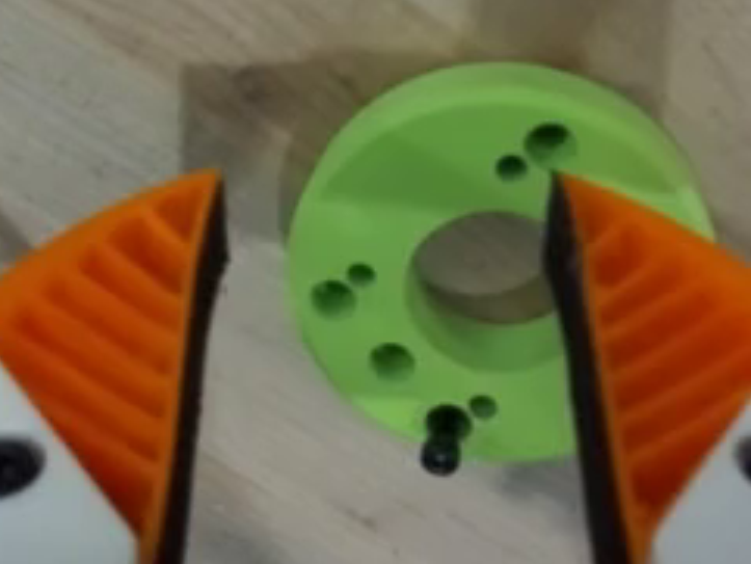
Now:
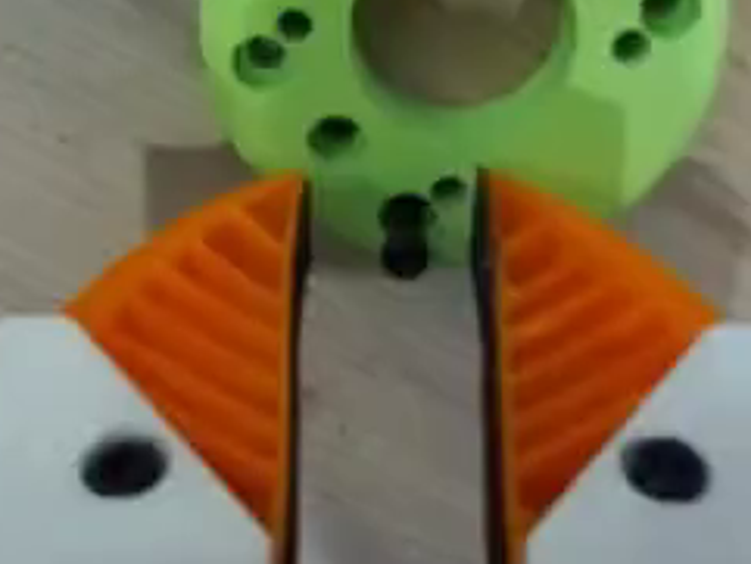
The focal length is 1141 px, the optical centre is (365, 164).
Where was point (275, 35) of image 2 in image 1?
[346, 281]
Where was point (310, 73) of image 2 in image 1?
[372, 310]
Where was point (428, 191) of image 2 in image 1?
[466, 405]
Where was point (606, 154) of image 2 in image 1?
hidden
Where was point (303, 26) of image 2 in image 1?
[368, 275]
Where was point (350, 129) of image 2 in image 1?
[403, 355]
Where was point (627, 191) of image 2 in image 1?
hidden
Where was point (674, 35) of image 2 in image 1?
hidden
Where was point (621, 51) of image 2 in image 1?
hidden
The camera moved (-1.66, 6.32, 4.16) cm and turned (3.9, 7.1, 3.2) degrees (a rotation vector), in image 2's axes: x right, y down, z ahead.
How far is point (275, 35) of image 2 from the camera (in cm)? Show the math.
In image 1: (346, 281)
Lens distortion: small
Corrected for the turn = (346, 281) rotated by (-3.9, -7.1, -3.2) degrees = (212, 367)
Disparity in y = 367 - 35 = 332 px
Pixels from centre = 367 - 164 = 203 px
Depth = (focal length * move down - pixels from centre * move ahead) / disparity = (1141 * 6.32 - 203 * 4.16) / 332 = (7211.12 - 844.48) / 332 = 6366.64 / 332 = 19.2 cm
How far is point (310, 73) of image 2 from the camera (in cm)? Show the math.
In image 1: (372, 310)
Lens distortion: small
Corrected for the turn = (372, 310) rotated by (-3.9, -7.1, -3.2) degrees = (240, 394)
Disparity in y = 394 - 73 = 321 px
Pixels from centre = 394 - 164 = 230 px
Depth = (focal length * move down - pixels from centre * move ahead) / disparity = (1141 * 6.32 - 230 * 4.16) / 321 = (7211.12 - 956.8) / 321 = 6254.32 / 321 = 19.5 cm
